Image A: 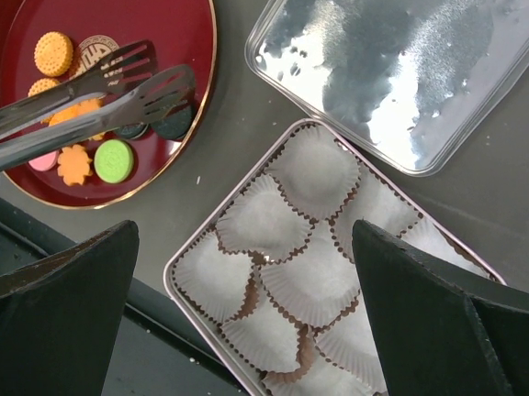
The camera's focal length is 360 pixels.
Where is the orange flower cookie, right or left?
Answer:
Left
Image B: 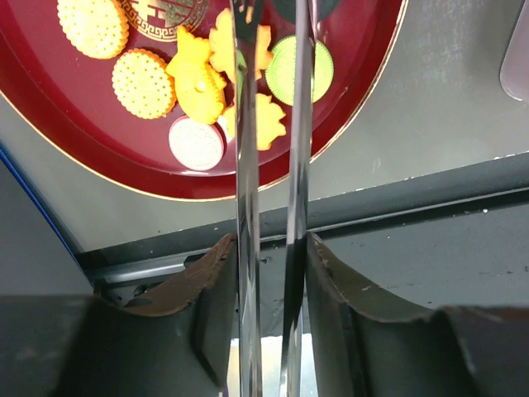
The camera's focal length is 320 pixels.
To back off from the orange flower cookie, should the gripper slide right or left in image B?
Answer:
Right
